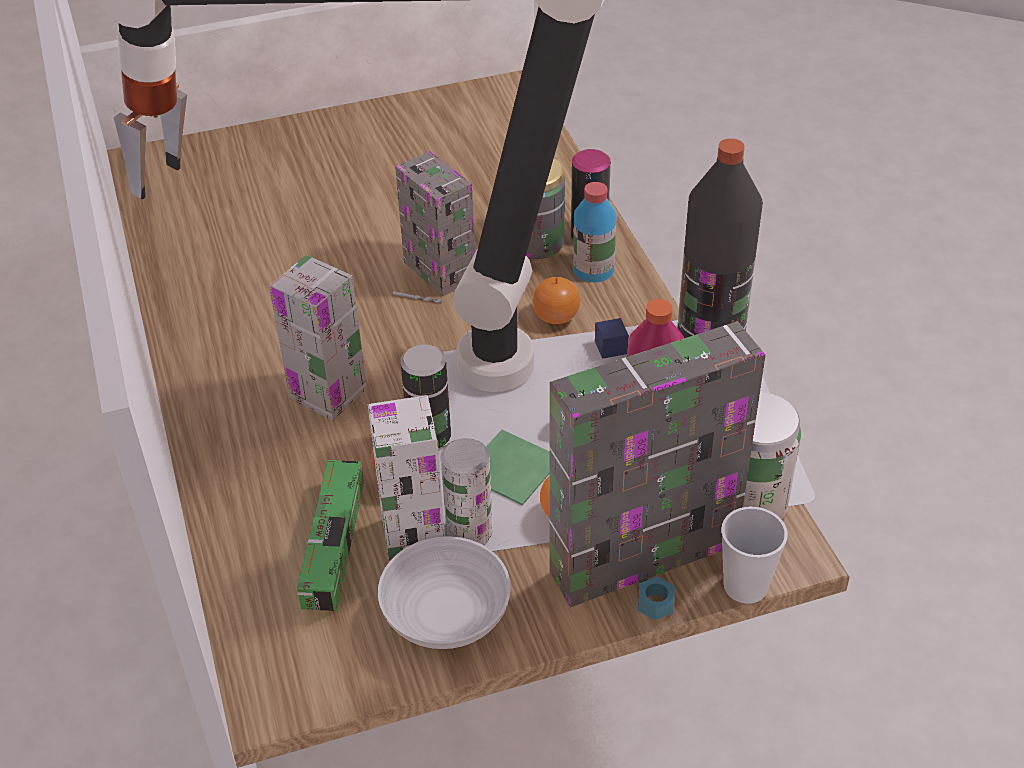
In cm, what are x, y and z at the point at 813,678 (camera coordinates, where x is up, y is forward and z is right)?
(-48.0, 228.2, 49.2)

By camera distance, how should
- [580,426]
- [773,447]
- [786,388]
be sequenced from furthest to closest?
[786,388] > [773,447] > [580,426]

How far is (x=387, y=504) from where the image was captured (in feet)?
4.951

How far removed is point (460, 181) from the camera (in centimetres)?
182.1

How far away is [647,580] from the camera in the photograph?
153.1cm

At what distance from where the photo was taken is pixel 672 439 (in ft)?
4.620

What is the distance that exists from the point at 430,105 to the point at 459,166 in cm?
17.5

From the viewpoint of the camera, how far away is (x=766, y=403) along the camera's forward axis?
5.069 ft

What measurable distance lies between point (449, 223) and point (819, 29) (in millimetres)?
2227

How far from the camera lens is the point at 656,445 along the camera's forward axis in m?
1.404

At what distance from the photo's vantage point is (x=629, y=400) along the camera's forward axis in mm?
1340

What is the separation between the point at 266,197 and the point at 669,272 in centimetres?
118.2

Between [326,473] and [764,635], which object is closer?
[326,473]

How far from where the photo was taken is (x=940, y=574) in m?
2.429

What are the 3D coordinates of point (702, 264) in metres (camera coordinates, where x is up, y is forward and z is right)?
(0.144, 1.689, 0.230)

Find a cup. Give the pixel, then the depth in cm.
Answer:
[753,539], 153.3 cm

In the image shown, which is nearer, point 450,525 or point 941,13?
point 450,525

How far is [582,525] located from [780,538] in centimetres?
22.2

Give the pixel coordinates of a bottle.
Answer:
(594, 235)
